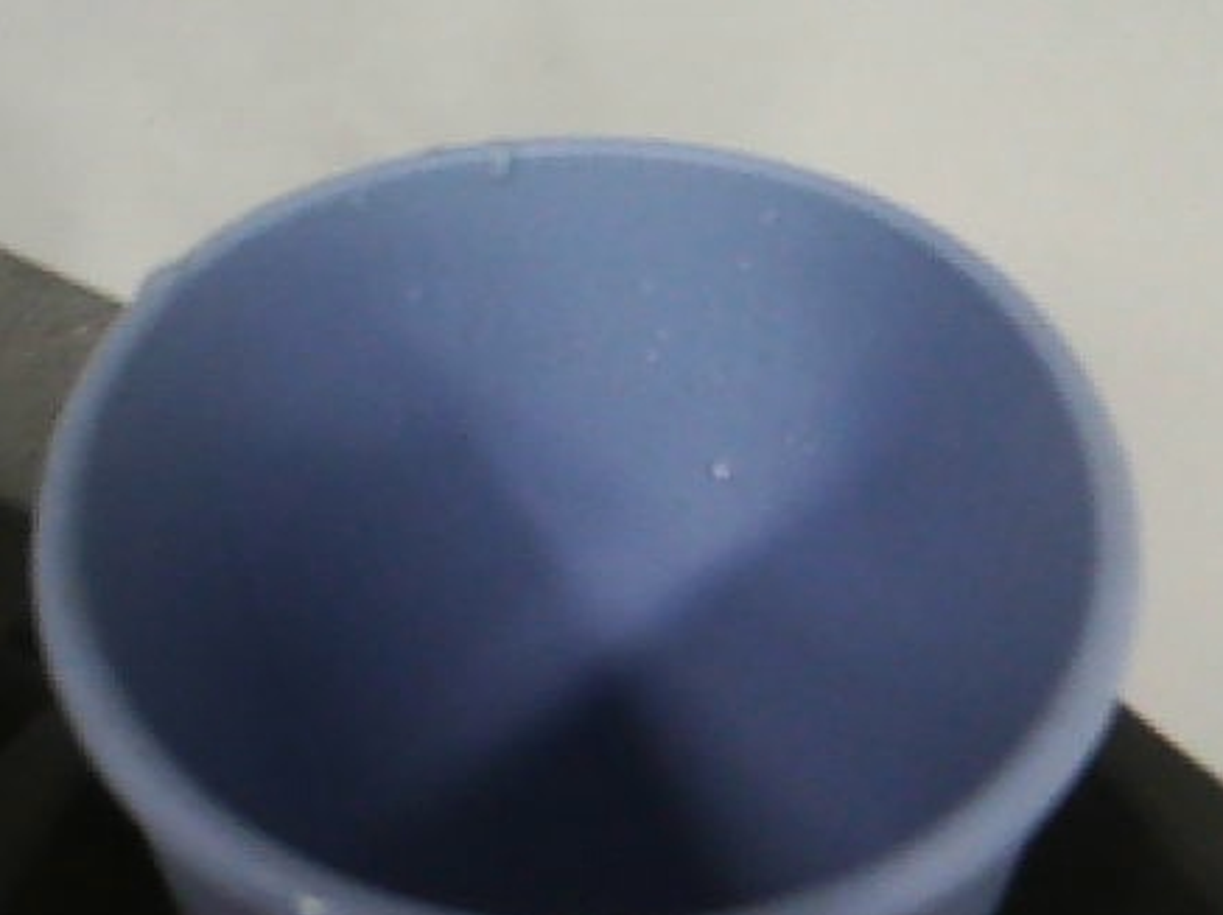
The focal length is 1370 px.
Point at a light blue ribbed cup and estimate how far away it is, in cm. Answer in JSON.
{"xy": [583, 535], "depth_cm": 15.3}
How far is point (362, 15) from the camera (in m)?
0.38
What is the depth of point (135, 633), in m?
0.11
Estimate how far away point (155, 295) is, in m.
0.12
